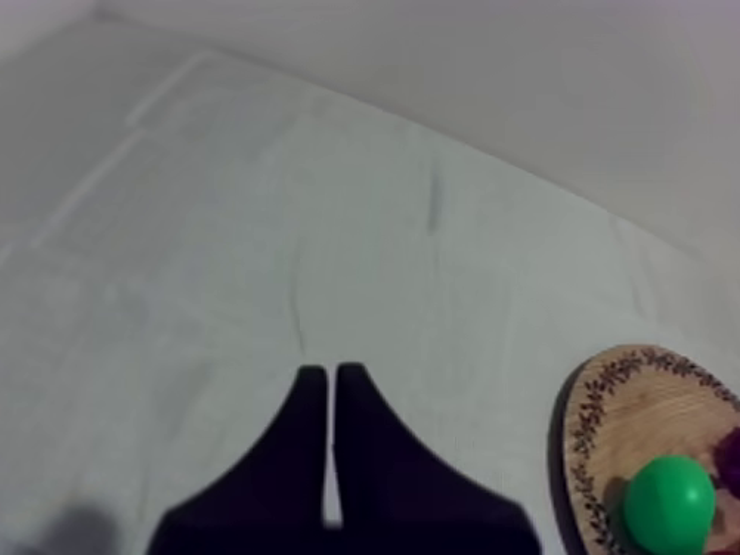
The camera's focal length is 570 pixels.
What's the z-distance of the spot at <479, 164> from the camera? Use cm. 63.8
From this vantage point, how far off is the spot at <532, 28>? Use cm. 57.5
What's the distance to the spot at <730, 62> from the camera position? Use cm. 53.7
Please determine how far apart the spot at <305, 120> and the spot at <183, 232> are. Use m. 0.229
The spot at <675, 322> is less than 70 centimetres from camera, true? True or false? true
